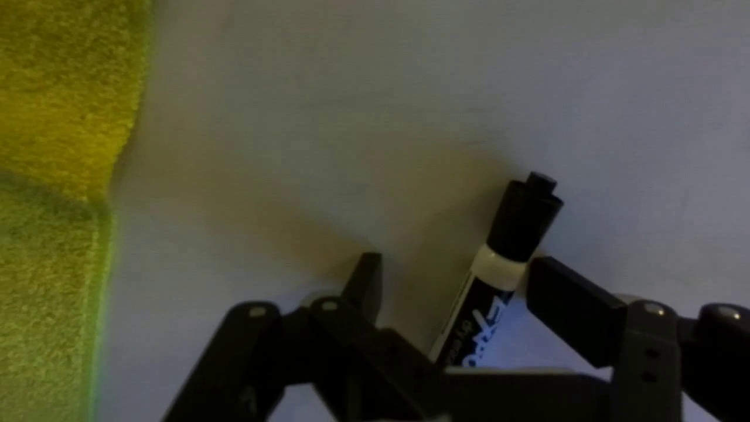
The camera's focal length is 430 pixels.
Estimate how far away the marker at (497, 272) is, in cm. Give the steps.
Real size ≈ 1.7 cm
Edge pixels: (474, 260), (519, 284)
Apparent size = √((519 - 474)² + (284 - 260)²) = 51 px
Distance from the camera = focal length × real size / apparent size = 430 × 1.7 / 51 = 14.3 cm
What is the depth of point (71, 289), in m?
0.167
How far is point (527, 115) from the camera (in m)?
0.143
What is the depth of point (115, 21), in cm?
13.1
